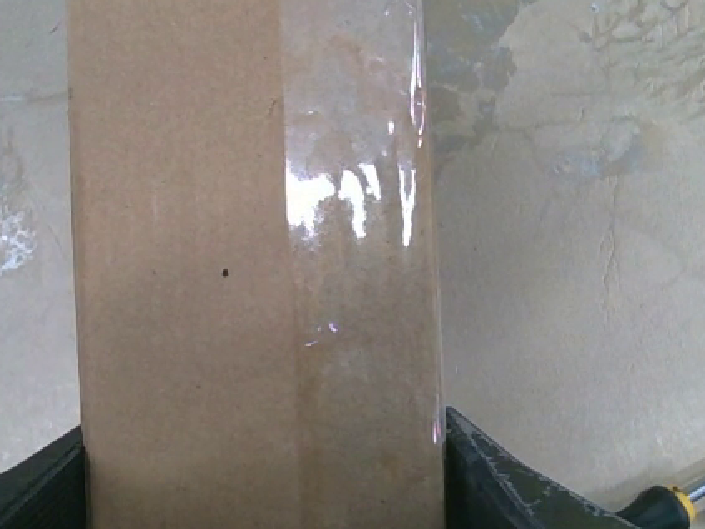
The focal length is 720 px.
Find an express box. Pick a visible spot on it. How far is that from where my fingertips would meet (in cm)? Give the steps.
Where the fingertips would meet: at (280, 418), depth ~ 14.8 cm
Express box: at (250, 227), depth ~ 11.3 cm
Ahead = object depth - fingertip depth = 11.3 - 14.8 = -3.5 cm
Right of the fingertips ~ -0.3 cm
Down from the fingertips ~ -3.6 cm
Total distance = sqrt(ahead**2 + right**2 + down**2) = sqrt((-3.5)**2 + (-0.3)**2 + (-3.6)**2) = 5.0 cm
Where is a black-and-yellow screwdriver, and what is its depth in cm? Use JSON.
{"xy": [660, 511], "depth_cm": 29.3}
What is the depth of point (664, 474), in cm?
31.0
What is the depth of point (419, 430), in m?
0.116
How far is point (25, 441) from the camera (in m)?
0.293
